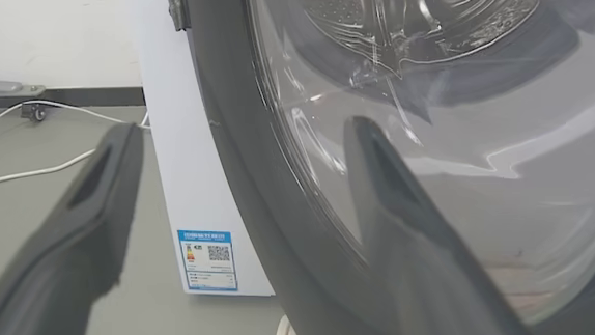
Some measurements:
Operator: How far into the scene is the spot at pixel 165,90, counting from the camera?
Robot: I'd estimate 525 mm.
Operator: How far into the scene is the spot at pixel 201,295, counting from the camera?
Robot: I'd estimate 755 mm.
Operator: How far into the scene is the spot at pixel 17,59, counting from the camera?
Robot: I'd estimate 1159 mm.
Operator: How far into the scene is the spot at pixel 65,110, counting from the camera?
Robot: I'd estimate 1220 mm.
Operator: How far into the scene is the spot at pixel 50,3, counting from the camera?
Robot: I'd estimate 1072 mm.
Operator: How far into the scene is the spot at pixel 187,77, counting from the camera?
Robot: I'd estimate 512 mm.
